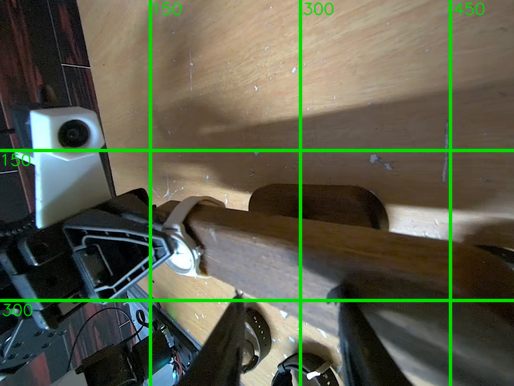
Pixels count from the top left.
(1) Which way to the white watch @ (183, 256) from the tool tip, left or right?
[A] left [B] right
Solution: A
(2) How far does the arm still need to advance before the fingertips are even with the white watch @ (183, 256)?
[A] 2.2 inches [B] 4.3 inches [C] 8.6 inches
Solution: A
